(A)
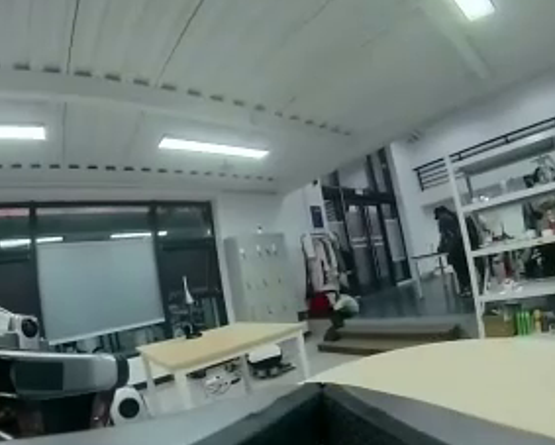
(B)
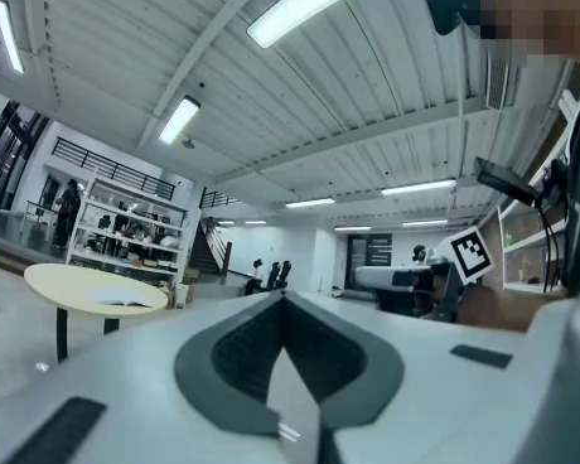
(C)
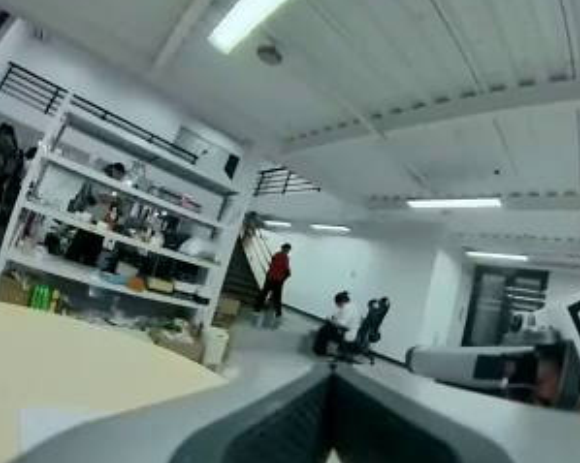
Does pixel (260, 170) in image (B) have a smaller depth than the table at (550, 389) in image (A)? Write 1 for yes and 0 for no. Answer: 0
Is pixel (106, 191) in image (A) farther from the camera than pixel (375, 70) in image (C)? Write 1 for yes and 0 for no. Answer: 1
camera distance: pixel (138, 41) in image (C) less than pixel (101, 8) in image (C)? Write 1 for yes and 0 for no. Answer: 0
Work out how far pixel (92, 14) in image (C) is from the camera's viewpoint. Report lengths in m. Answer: Approx. 2.38 m
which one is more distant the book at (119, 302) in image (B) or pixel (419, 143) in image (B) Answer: Pixel (419, 143) in image (B)
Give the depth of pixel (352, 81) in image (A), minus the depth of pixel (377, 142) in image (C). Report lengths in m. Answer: -0.44 m
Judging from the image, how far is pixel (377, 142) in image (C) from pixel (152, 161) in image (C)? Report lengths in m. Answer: Approx. 2.54 m
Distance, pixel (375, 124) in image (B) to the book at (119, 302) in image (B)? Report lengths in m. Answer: Approx. 2.95 m
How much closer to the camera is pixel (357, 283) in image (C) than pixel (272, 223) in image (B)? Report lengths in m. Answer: 1.01 m
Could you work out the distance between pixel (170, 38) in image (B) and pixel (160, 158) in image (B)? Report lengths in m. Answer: Approx. 2.94 m
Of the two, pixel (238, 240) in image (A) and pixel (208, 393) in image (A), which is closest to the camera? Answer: Pixel (208, 393) in image (A)
